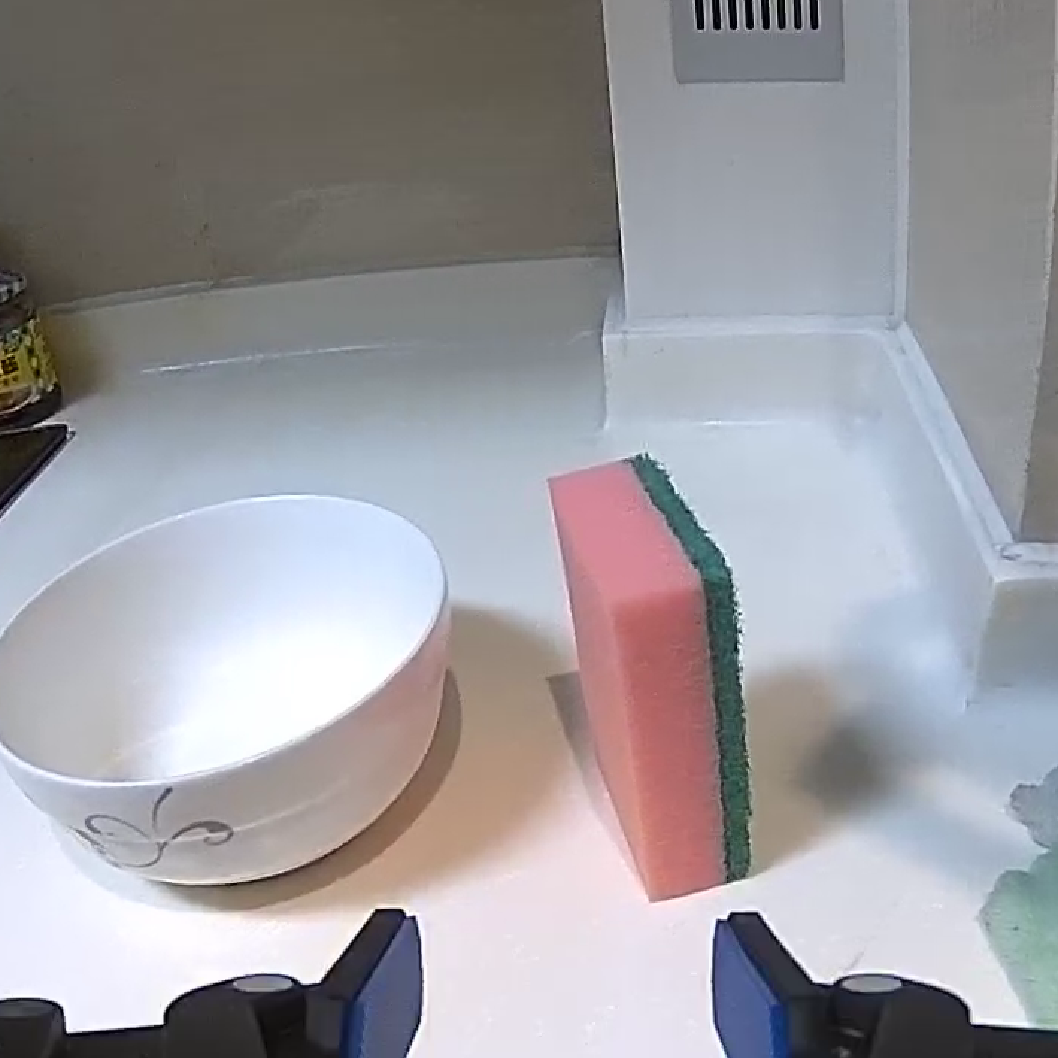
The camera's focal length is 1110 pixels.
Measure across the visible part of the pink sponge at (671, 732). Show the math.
Real span ≈ 12.0 cm
Opposite edges: (628, 460), (697, 889)
Span in the image = √((697 − 628)² + (889 − 460)²) = 435 px
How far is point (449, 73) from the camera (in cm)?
58.0
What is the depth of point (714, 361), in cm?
53.1
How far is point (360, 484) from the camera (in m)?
0.53
